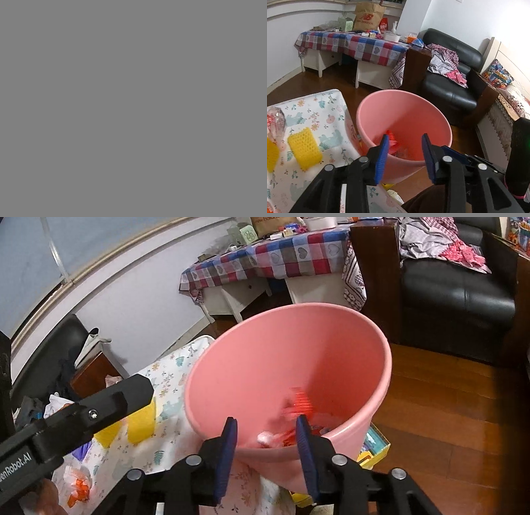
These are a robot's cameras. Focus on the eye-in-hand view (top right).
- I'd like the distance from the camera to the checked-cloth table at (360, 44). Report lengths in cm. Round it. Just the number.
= 86
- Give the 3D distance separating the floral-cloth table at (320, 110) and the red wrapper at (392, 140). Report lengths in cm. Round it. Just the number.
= 27
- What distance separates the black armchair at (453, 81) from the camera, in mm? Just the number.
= 1011
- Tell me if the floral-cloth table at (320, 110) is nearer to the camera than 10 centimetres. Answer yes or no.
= No
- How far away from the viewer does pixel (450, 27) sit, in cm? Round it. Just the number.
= 116
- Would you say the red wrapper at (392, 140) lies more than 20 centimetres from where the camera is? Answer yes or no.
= Yes
